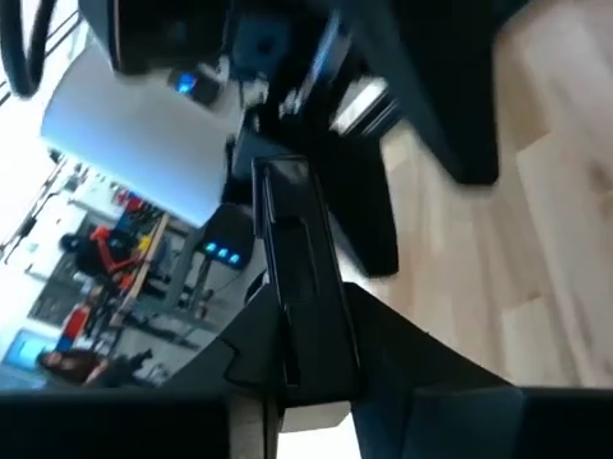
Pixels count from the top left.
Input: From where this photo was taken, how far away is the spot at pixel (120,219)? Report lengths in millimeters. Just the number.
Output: 3941
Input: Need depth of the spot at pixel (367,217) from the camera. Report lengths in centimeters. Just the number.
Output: 14.2
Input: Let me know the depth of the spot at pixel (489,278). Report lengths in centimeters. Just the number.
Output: 35.1
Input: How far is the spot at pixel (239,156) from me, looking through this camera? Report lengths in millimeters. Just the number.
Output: 167
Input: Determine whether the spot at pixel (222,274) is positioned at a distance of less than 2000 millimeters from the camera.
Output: Nope.
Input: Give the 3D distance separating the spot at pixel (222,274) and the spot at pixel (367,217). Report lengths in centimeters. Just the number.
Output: 379.4
